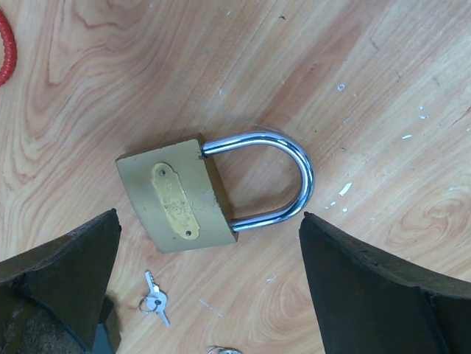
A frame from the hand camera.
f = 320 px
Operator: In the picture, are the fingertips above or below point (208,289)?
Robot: Above
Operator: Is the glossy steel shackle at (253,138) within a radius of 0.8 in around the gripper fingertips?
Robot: No
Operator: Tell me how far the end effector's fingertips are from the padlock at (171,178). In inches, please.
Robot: Approximately 1.3 in
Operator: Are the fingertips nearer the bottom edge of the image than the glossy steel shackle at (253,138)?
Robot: Yes
